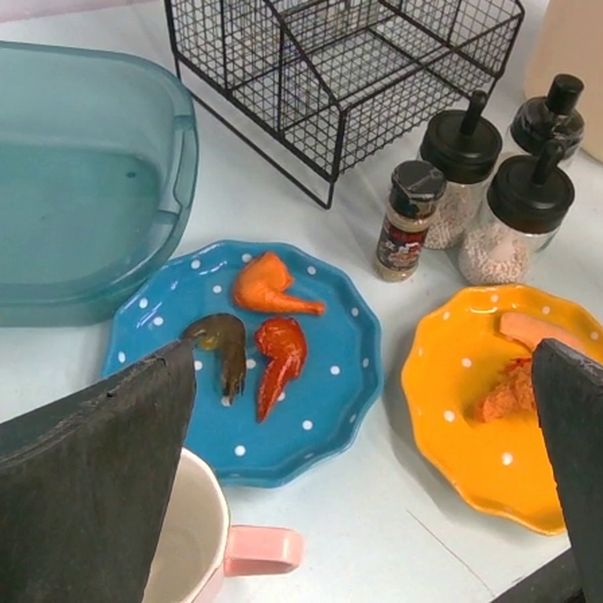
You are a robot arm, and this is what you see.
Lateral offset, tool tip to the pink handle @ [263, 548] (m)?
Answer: left: 0.049
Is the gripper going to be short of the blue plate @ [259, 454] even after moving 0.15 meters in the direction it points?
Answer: no
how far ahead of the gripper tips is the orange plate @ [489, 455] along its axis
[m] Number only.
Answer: 0.090
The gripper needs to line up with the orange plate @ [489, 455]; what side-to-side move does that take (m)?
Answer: right: 0.088
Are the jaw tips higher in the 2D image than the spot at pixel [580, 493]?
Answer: yes
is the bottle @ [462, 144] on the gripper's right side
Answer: yes
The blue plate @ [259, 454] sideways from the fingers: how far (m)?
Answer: left: 0.073
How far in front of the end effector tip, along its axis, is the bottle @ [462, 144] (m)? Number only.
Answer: 0.287
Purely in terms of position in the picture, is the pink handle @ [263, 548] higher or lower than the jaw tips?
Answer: lower
